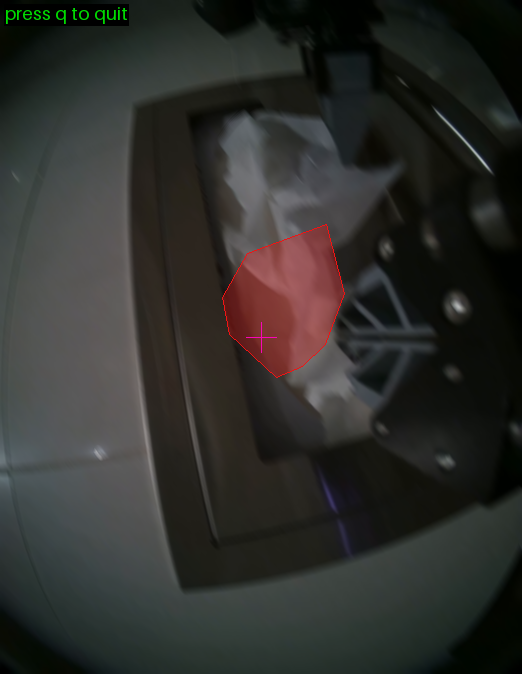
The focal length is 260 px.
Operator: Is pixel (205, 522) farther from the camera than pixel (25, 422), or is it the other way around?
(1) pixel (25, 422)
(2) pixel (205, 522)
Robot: 1
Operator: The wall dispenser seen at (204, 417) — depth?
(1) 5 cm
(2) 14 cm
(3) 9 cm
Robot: 2
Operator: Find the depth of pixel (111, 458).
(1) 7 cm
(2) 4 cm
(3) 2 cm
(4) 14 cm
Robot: 4
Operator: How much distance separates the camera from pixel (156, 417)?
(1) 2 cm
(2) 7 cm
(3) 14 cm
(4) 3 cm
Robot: 3
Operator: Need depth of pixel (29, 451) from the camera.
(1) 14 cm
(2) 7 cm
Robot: 1
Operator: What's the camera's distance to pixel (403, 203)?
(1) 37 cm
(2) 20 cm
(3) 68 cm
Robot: 2
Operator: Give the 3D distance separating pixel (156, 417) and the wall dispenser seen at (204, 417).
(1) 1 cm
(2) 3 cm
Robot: 2
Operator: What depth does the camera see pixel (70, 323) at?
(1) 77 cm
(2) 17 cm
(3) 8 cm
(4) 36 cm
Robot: 2
